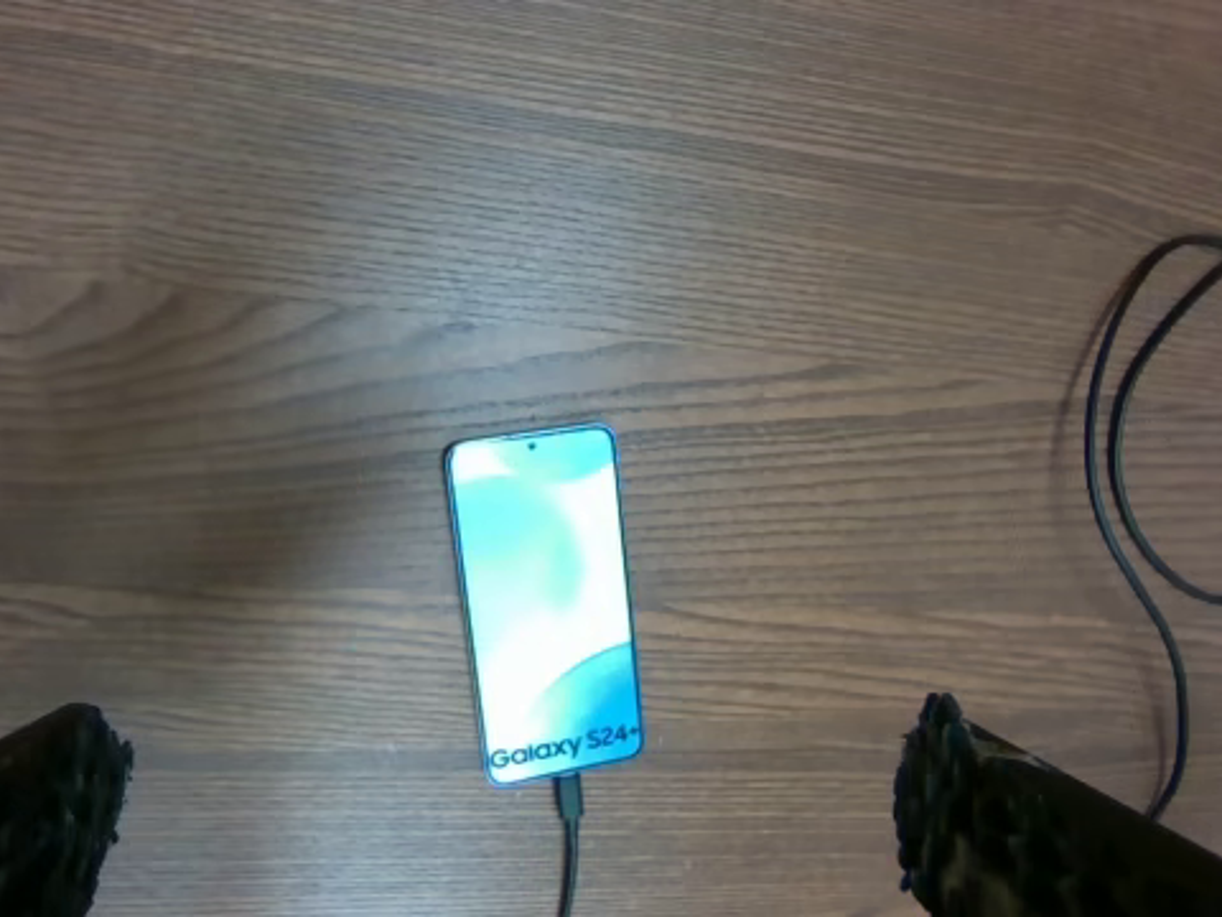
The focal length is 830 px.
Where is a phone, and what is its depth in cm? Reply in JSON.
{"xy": [533, 482], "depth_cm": 36.1}
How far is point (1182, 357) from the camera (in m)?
0.438
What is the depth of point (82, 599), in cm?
33.8
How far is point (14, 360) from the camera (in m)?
0.321
